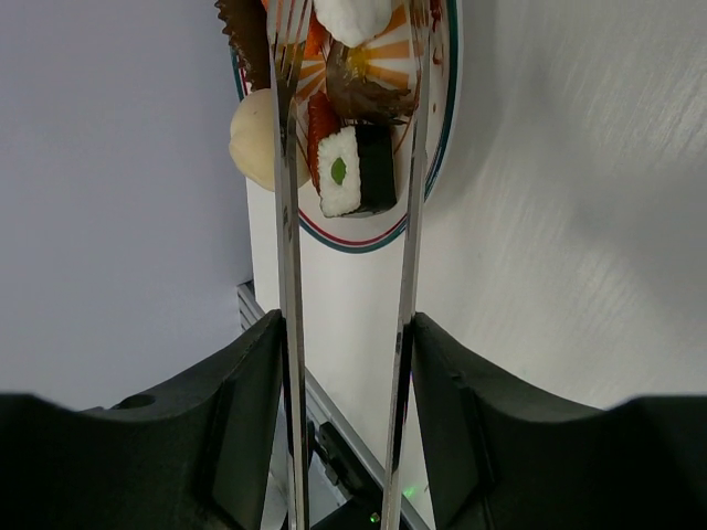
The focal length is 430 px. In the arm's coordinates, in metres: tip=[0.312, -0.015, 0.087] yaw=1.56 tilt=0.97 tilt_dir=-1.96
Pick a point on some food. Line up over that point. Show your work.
Food: pixel (251, 146)
Going straight down, the gripper lands at: (495, 258)
Error right in the image: about -0.127 m
Error up in the image: about 0.028 m
Image right, in the arm's axes = (cos(yaw), sin(yaw)) = (cos(1.56), sin(1.56)) = (0.011, 1.000)
Image up, in the arm's axes = (-sin(yaw), cos(yaw)) = (-1.000, 0.011)
Move = error right * image right + error up * image up = -0.127 * (0.011, 1.000) + 0.028 * (-1.000, 0.011) = (-0.029, -0.127) m
Goal = tip + move = (0.312, -0.015) + (-0.029, -0.127) = (0.283, -0.142) m
Distance to move = sqrt((-0.029)^2 + (-0.127)^2) = 0.130 m
Lined up before moving (within 0.02 m)? 0.130 >= 0.02, so no
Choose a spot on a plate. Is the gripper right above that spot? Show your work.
Plate: pixel (347, 234)
Going straight down, the gripper lands at: (495, 258)
Error right in the image: about -0.084 m
Error up in the image: about -0.018 m, ignoring height (the point only appears above the landing spot because of the viewpoint)
Image right, in the arm's axes = (cos(yaw), sin(yaw)) = (cos(1.56), sin(1.56)) = (0.011, 1.000)
Image up, in the arm's axes = (-sin(yaw), cos(yaw)) = (-1.000, 0.011)
Move = error right * image right + error up * image up = -0.084 * (0.011, 1.000) + (-0.018) * (-1.000, 0.011) = (0.017, -0.084) m
Goal = tip + move = (0.312, -0.015) + (0.017, -0.084) = (0.329, -0.099) m
Distance to move = sqrt(0.017^2 + (-0.084)^2) = 0.086 m
Lined up (within 0.02 m)? 0.086 >= 0.02, so no
